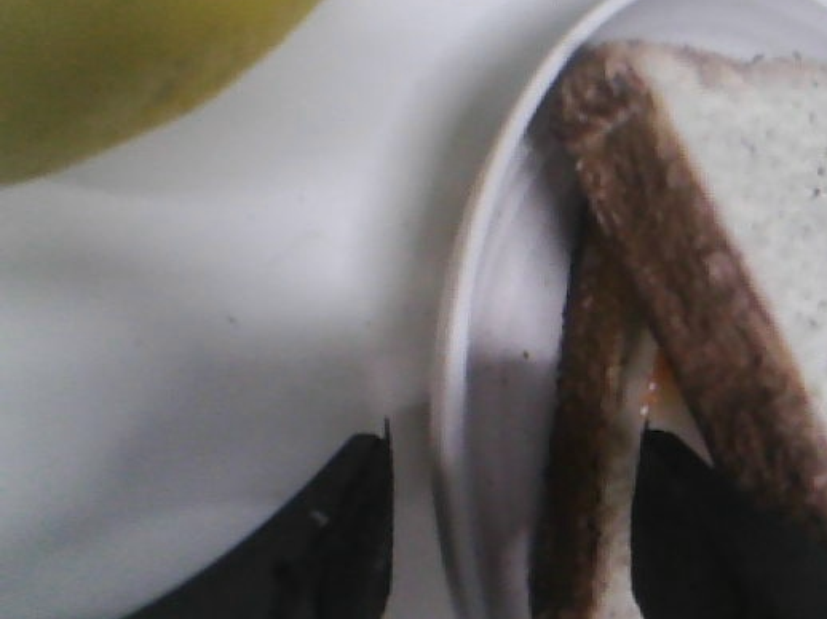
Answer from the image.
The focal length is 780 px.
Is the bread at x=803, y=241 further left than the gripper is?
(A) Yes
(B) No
(B) No

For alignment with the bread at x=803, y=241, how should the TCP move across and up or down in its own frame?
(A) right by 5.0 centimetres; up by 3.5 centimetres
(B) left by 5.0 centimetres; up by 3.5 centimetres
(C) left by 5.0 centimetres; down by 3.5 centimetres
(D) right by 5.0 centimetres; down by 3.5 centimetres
(A) right by 5.0 centimetres; up by 3.5 centimetres

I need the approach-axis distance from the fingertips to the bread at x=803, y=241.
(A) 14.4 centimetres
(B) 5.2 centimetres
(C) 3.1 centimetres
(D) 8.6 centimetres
(C) 3.1 centimetres

